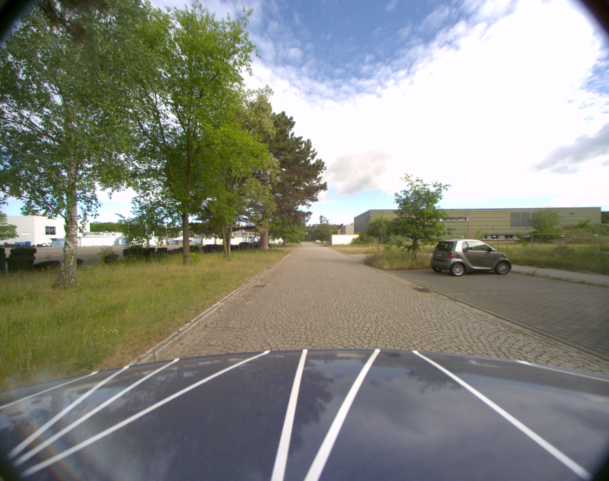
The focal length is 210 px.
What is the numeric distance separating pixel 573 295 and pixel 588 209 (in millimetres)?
94756

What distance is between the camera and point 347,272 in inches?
436

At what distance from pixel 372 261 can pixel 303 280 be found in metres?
6.48

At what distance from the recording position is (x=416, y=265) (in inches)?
453

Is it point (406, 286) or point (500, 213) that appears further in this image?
point (500, 213)

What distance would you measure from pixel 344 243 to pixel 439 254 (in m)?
40.6

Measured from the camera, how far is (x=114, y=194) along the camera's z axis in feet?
27.4

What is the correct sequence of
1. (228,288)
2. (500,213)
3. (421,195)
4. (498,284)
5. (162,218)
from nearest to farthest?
(228,288), (498,284), (162,218), (421,195), (500,213)

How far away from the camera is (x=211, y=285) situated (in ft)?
22.6

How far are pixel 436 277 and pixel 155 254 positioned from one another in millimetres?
16575

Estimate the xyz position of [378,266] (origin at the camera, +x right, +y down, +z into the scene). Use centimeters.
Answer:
(425, 140, 1247)

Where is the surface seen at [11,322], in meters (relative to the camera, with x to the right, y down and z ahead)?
(-5.32, 1.43, 3.86)

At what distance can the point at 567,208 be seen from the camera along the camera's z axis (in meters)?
63.0

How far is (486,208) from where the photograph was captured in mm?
63248

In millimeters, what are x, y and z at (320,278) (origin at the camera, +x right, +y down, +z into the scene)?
(644, 1556, 9365)

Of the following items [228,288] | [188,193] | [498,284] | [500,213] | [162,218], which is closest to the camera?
[228,288]

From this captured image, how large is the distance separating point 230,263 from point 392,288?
888cm

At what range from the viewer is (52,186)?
593cm

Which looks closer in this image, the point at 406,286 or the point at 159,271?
the point at 406,286

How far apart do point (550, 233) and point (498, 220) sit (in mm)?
17589

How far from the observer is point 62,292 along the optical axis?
559 centimetres

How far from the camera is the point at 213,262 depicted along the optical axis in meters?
12.5

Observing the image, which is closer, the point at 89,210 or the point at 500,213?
the point at 89,210
